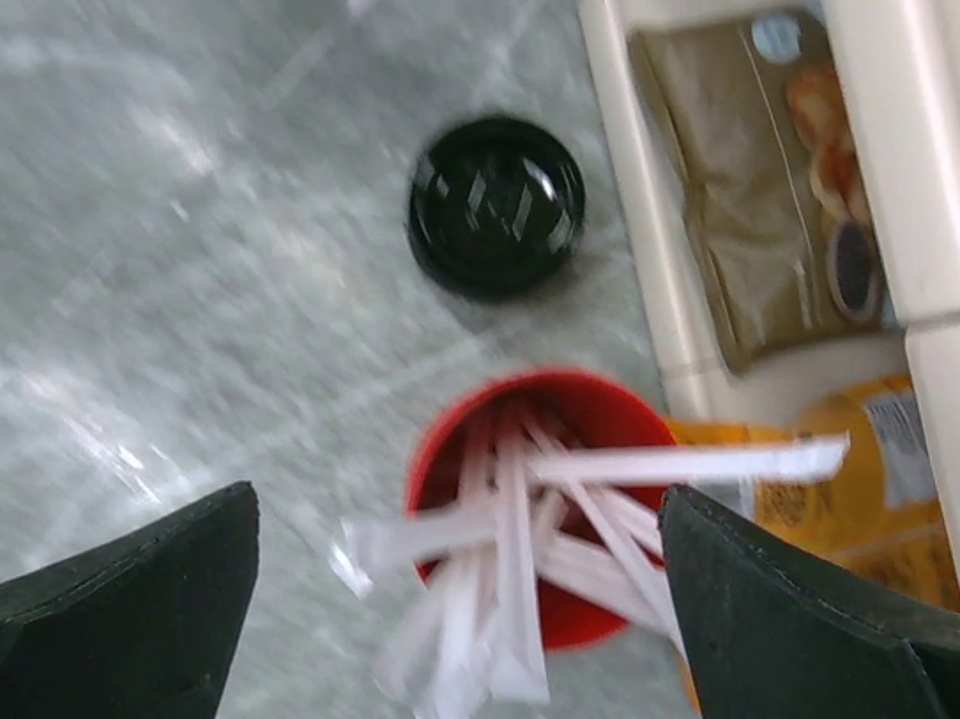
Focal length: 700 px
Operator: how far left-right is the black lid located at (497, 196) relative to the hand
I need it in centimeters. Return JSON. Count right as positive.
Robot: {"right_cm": 1.0}
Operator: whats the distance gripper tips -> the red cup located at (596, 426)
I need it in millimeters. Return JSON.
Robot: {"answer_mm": 191}
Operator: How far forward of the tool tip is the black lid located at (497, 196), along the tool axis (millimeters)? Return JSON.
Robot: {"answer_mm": 235}
